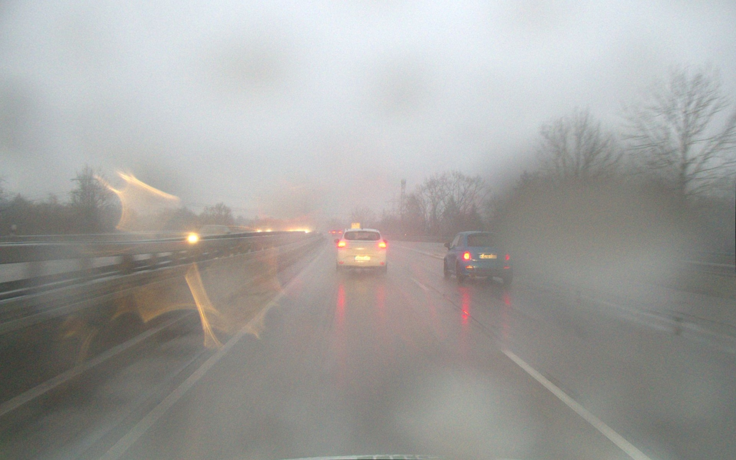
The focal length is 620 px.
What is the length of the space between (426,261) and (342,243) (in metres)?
3.73

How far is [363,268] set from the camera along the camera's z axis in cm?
1959

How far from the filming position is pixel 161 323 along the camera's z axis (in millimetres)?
9129

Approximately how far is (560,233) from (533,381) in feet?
36.6

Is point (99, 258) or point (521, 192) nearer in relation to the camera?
point (99, 258)

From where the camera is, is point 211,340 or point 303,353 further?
point 211,340

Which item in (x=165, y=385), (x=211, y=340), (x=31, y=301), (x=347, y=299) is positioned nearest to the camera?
(x=165, y=385)

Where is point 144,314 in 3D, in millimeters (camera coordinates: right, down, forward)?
(-3616, 1329, 9752)

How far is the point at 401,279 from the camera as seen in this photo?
19.6 metres

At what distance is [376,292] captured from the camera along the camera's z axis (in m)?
19.6

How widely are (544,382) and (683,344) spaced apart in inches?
137

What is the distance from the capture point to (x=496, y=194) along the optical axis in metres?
17.1

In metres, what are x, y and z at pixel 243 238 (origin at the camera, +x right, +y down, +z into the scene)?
(-4.74, 0.42, 22.43)

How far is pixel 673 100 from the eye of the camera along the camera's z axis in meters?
25.7

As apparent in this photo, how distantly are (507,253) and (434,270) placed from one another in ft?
6.79

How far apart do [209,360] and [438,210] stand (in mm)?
10973

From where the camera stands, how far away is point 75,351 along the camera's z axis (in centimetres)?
708

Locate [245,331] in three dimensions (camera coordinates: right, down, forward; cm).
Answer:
(-191, 150, 923)

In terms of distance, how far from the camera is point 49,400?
5263 millimetres

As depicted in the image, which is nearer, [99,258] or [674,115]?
[99,258]

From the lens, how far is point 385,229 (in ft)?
64.7

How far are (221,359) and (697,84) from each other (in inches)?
976

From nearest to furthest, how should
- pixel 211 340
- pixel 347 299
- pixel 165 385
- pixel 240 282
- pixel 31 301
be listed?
pixel 165 385 < pixel 31 301 < pixel 211 340 < pixel 240 282 < pixel 347 299
